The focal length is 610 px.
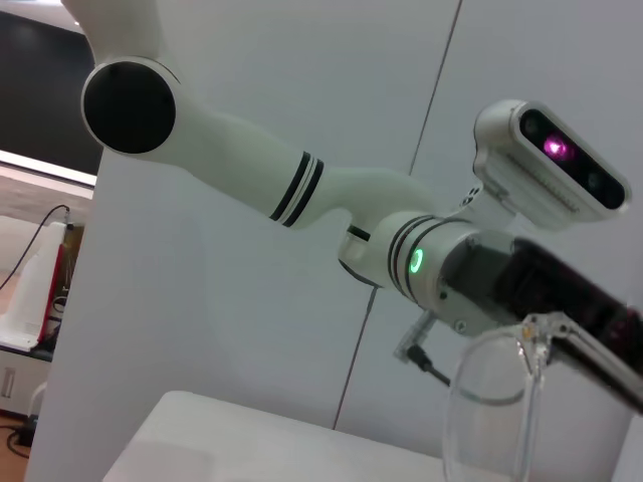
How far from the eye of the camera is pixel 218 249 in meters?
0.793

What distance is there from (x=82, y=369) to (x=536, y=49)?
2.342ft

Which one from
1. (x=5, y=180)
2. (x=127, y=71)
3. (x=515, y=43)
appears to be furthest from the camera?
(x=5, y=180)

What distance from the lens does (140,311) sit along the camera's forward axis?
0.806 meters

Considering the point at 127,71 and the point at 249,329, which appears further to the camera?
the point at 249,329

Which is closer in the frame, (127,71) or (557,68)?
(127,71)

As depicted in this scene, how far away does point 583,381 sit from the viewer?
799mm

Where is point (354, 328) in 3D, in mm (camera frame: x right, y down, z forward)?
(34, 113, 802)

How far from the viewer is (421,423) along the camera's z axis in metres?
0.815

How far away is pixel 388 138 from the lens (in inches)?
30.33

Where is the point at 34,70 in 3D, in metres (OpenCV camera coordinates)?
(-2.166, -1.273, 4.537)

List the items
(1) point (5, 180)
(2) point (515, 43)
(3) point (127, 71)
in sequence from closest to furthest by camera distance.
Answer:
(3) point (127, 71)
(2) point (515, 43)
(1) point (5, 180)

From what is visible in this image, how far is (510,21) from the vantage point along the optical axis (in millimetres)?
757

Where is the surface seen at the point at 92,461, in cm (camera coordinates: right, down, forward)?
(-31.8, 29.6, 83.1)

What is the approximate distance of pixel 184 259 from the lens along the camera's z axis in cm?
79.6

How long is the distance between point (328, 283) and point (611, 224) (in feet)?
1.191

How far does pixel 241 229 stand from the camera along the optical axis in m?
0.790

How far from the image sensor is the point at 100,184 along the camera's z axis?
789 millimetres

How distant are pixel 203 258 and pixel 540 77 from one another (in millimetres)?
483

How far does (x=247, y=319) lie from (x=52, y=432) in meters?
0.307

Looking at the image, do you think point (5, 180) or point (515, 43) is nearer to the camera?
point (515, 43)

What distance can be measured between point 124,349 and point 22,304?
150.3 centimetres

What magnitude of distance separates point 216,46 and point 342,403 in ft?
1.600
